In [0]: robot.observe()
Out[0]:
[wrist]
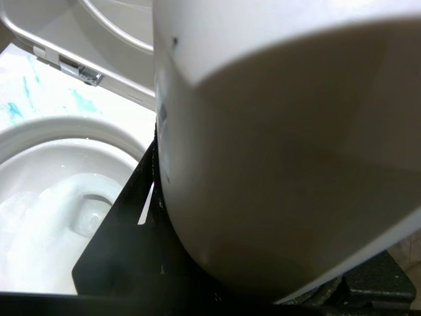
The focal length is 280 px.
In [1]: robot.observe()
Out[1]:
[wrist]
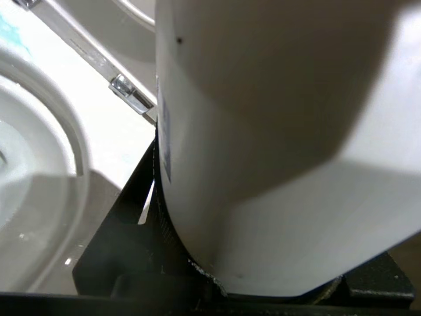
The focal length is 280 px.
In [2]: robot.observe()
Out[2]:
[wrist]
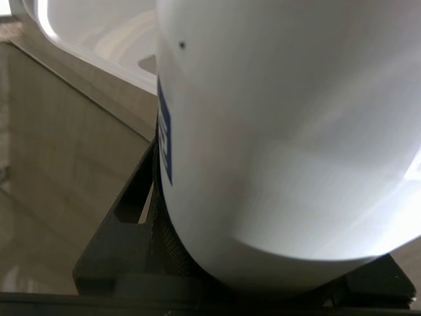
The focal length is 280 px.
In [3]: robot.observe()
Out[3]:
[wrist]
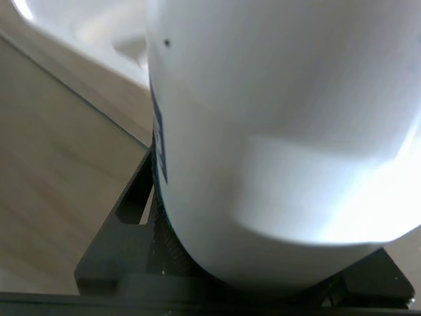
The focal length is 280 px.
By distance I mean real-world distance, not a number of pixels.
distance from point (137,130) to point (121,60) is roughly 44.0 cm
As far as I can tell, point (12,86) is 72.1 cm from the camera.
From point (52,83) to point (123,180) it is 31.5 cm.
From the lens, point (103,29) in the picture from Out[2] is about 24.3 cm away.
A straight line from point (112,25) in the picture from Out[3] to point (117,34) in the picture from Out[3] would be 0.8 cm long.
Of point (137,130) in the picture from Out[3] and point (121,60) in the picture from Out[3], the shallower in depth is point (121,60) in the picture from Out[3].
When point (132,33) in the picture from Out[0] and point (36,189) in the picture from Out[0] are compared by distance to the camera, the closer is point (132,33) in the picture from Out[0].
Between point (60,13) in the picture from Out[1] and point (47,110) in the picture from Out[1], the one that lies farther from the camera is point (47,110) in the picture from Out[1].
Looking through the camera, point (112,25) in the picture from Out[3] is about 24.6 cm away.
